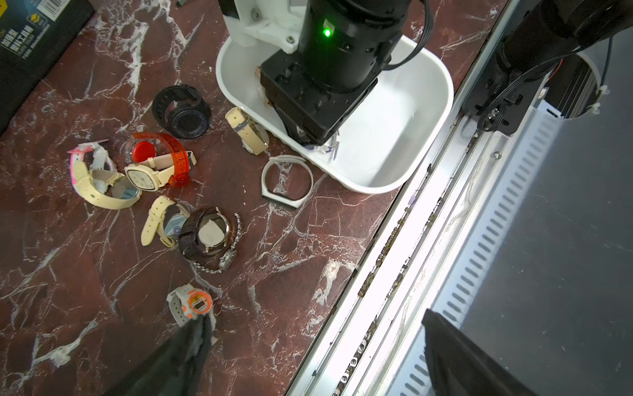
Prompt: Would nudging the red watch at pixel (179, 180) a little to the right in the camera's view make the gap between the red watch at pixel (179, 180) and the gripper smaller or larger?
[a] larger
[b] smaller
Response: b

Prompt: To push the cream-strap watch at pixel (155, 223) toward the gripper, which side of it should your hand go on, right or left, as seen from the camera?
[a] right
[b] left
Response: b

